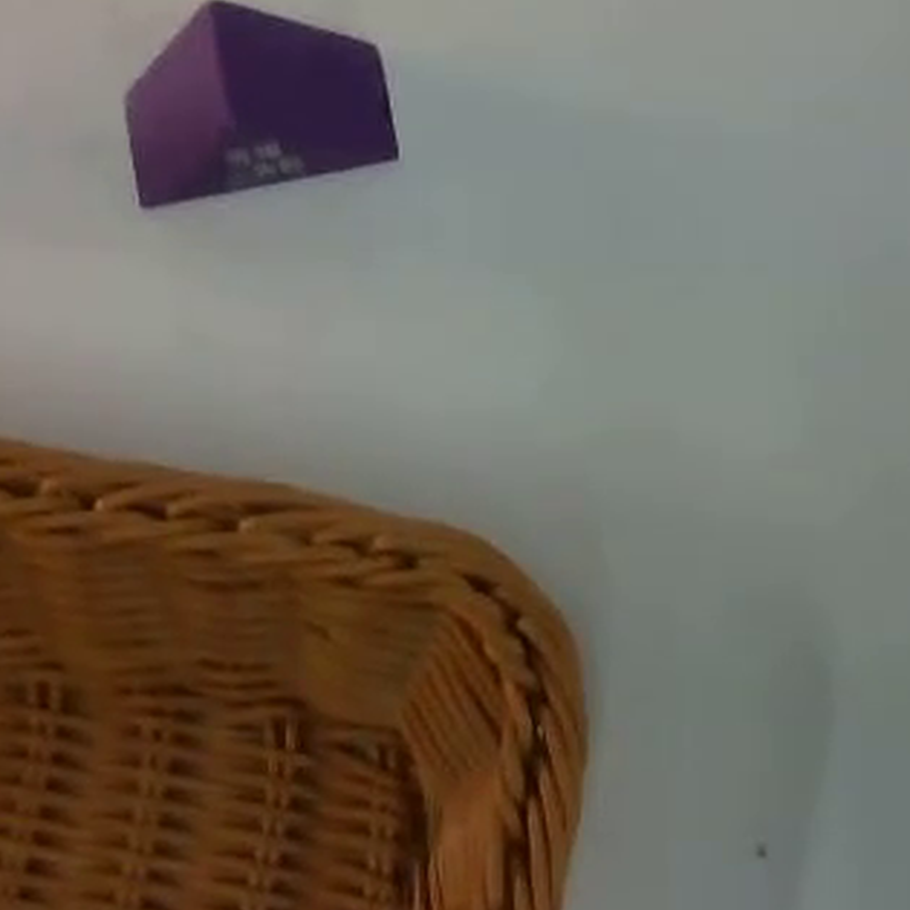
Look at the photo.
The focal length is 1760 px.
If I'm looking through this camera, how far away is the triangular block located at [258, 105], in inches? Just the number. 14.6
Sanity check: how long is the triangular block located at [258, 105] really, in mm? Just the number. 59
